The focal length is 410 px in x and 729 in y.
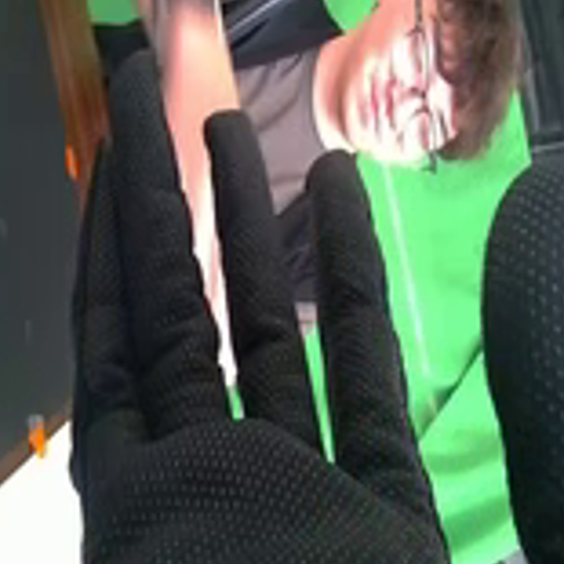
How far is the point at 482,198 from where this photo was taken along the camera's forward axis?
1497 mm

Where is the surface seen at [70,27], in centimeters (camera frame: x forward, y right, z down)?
(44.1, -24.1, -16.4)

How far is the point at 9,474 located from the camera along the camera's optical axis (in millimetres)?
241

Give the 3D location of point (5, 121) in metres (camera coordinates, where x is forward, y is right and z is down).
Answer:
(0.292, -0.212, -0.069)

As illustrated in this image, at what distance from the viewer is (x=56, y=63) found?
1.282ft

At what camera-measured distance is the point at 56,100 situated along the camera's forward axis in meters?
0.382

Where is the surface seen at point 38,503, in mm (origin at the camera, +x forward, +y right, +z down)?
(263, -163, 84)

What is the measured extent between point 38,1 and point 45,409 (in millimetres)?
233

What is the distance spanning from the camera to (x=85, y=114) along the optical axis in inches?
17.67

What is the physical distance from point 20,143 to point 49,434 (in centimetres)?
13.4

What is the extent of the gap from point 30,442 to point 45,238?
0.342 ft

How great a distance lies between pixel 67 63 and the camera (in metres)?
0.418

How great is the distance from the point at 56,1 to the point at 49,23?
1.38 inches

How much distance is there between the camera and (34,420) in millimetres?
273

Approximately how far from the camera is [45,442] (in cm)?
28.2

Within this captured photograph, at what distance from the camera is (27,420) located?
0.266m
